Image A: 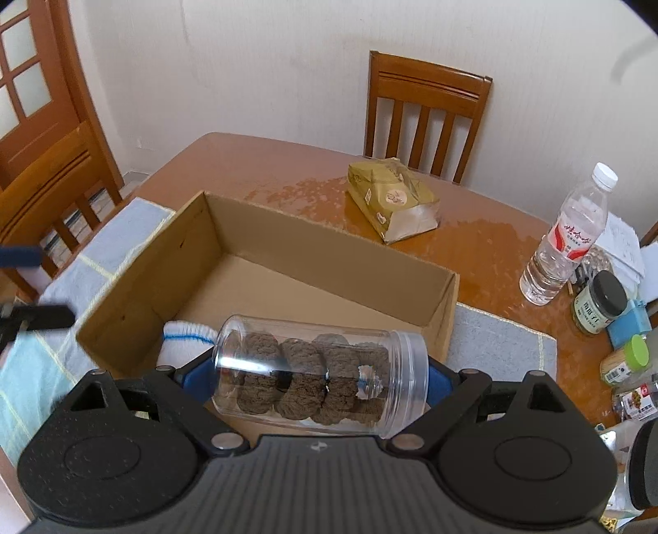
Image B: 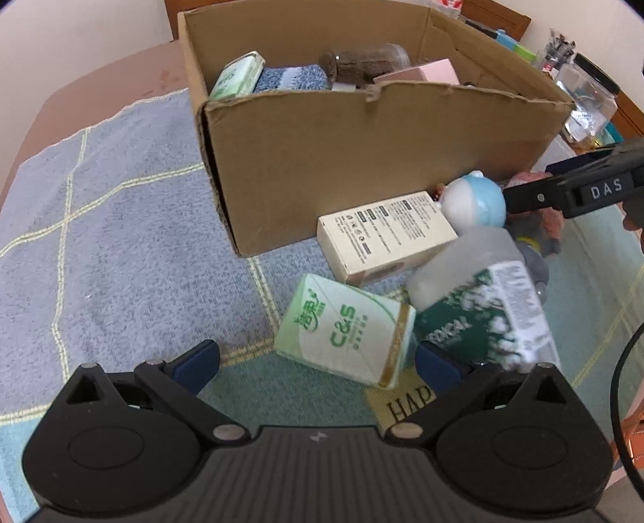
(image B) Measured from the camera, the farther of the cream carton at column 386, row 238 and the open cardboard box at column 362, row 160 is the cream carton.
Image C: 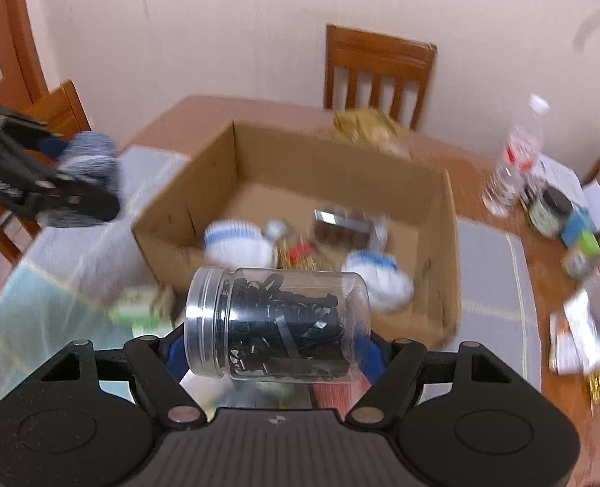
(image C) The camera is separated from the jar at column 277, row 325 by 10.7 cm.
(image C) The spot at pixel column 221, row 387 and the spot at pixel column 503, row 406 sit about 22.6 cm from each other.
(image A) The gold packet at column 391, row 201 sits 38.2 cm from the camera.
